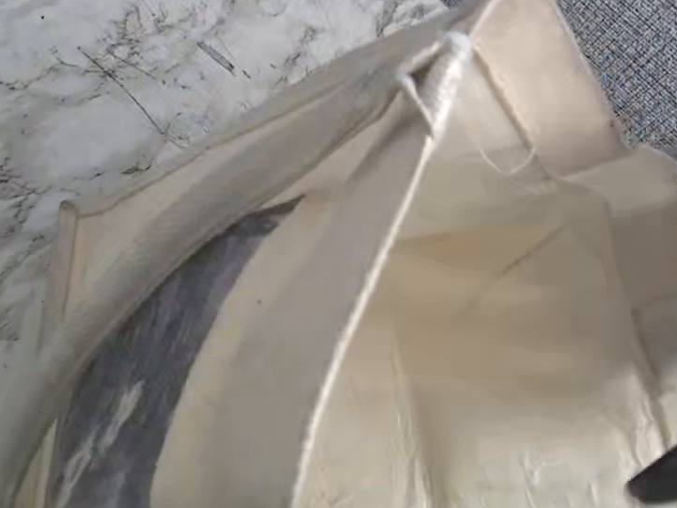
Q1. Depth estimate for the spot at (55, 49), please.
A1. Around 49.4 cm

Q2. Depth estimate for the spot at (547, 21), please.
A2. Around 21.0 cm

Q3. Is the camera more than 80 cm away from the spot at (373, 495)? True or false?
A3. False

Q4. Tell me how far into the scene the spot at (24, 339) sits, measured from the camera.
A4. Around 39.5 cm

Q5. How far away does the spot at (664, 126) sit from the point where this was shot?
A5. Around 76.3 cm

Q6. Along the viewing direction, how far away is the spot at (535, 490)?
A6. Around 30.8 cm

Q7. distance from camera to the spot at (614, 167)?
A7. Around 25.4 cm

